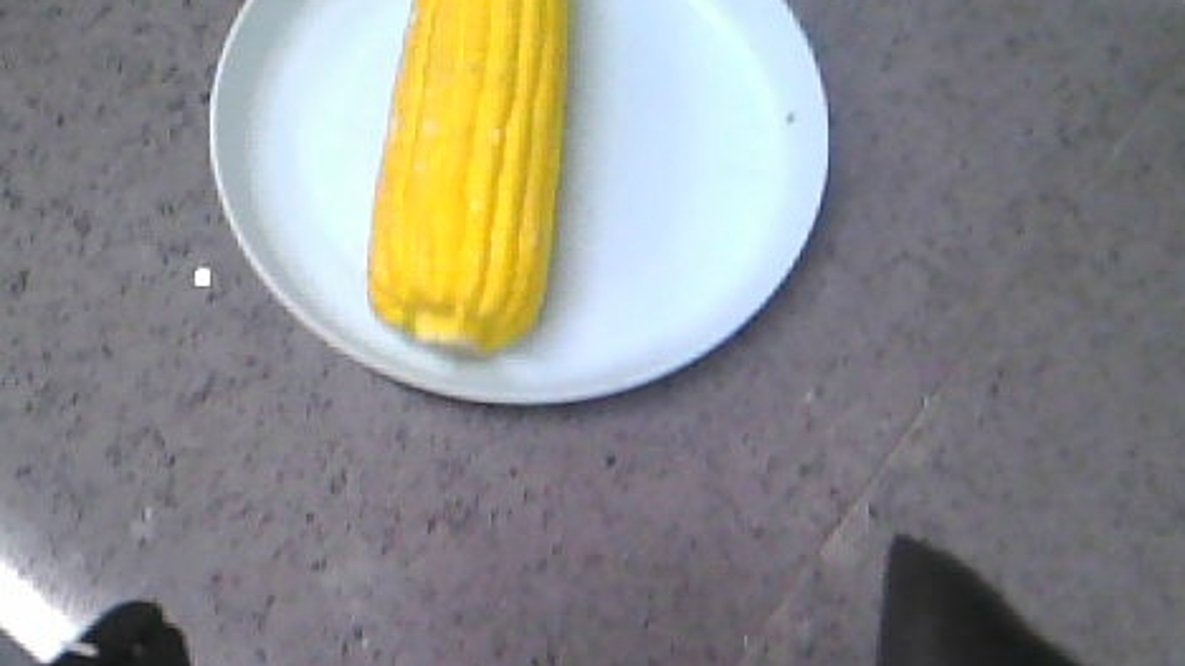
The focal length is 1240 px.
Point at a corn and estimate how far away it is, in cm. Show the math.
Pixel: (462, 234)
Endpoints: (401, 61), (565, 78)
Apparent span = sqrt((565 - 401)^2 + (78 - 61)^2) = 165 px
True span ≈ 4.6 cm
Distance from the camera = focal length * true span / apparent span = 1240 * 4.6 / 165 = 34.6 cm
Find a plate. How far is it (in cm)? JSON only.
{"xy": [697, 138], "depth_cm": 38.9}
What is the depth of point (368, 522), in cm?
34.7
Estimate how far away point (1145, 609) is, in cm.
34.9
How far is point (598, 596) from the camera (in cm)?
34.3
